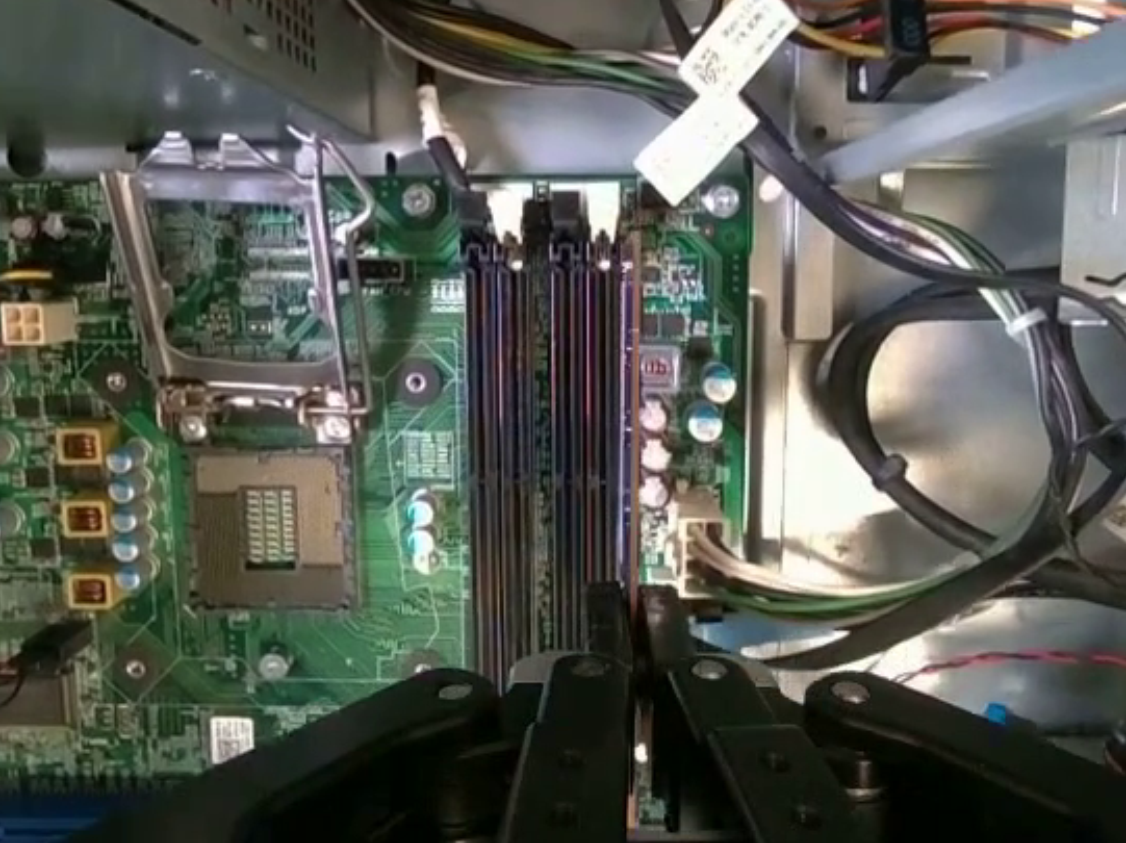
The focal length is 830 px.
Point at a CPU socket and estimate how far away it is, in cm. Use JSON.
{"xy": [271, 527], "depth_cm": 20.7}
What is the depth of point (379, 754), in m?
0.091
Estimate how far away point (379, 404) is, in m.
0.203
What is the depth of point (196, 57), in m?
0.119
